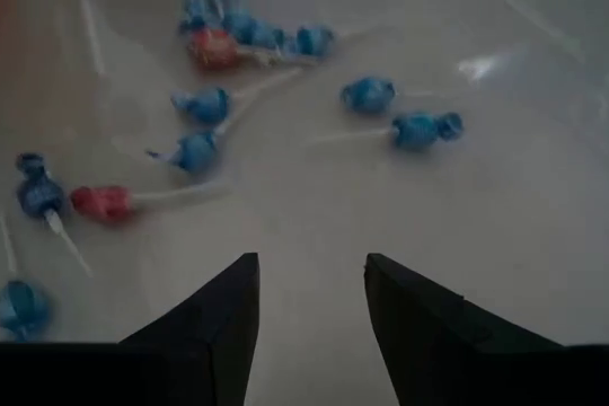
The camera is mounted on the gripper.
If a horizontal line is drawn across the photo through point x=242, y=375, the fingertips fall above it.
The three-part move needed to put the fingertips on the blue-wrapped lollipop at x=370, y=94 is 4 cm to the right, 4 cm up and 13 cm forward.
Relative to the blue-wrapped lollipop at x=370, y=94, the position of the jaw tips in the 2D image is lower.
